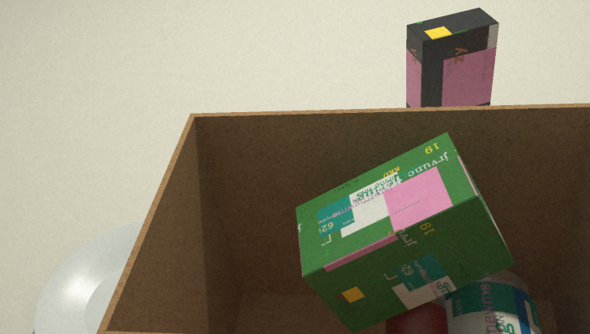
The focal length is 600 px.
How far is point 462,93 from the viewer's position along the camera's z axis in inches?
25.85

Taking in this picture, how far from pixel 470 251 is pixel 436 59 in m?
0.290

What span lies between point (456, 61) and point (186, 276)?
36.6cm

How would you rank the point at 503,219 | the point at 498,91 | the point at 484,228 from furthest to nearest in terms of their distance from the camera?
the point at 498,91, the point at 503,219, the point at 484,228

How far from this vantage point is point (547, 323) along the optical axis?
20.95 inches

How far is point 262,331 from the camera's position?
1.841ft

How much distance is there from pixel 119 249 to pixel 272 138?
0.914ft

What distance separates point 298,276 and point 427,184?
0.734ft

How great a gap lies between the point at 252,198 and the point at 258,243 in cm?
5.6

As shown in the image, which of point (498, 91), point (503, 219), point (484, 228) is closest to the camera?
point (484, 228)

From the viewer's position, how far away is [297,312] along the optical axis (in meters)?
0.572

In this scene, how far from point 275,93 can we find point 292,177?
0.405 metres

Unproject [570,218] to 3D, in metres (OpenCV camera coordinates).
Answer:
(0.222, 0.041, 0.480)

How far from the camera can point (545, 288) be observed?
0.539 metres

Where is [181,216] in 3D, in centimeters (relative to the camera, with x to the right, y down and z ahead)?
(-8.1, 3.5, 42.9)

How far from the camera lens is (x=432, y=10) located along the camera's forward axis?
101.2cm

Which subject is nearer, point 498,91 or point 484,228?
point 484,228

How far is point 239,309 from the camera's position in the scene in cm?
58.1

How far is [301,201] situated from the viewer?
1.653 ft

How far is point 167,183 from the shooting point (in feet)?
1.318

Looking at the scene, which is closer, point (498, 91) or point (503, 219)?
point (503, 219)

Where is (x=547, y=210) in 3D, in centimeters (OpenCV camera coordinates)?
(20.2, 3.5, 47.8)
